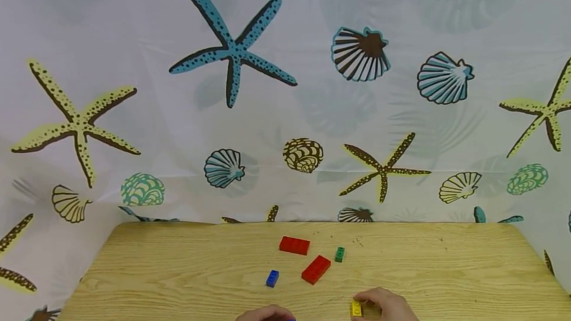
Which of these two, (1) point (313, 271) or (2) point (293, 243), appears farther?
(2) point (293, 243)

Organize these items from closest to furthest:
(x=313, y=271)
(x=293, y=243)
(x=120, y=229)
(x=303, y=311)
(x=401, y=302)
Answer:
(x=401, y=302) → (x=303, y=311) → (x=313, y=271) → (x=293, y=243) → (x=120, y=229)

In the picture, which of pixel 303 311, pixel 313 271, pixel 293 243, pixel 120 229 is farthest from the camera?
pixel 120 229

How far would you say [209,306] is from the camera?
59.6 cm

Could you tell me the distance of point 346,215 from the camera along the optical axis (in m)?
0.762

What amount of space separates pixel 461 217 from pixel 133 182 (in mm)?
759

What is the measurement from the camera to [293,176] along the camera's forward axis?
692mm

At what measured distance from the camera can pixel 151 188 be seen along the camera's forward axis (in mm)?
678

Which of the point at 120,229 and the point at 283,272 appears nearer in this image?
the point at 283,272

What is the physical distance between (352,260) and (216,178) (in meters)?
0.356

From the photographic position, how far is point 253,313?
0.504 m

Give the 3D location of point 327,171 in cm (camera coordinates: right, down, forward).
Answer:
(9.1, 2.5, 66.6)

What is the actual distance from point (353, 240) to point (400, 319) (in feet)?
0.879

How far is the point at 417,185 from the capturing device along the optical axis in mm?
680

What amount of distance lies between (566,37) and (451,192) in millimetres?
380

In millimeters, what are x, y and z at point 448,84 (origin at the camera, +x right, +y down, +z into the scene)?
(281, -146, 525)

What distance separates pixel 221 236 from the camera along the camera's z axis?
2.464ft

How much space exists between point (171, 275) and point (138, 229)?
0.188 meters

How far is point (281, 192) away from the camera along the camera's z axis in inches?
28.78

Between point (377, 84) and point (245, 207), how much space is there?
42.9 cm

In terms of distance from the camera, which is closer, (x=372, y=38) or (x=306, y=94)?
(x=372, y=38)

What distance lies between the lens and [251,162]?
2.238ft

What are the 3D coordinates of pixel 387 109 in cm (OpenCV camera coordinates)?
(18.6, -10.3, 56.3)
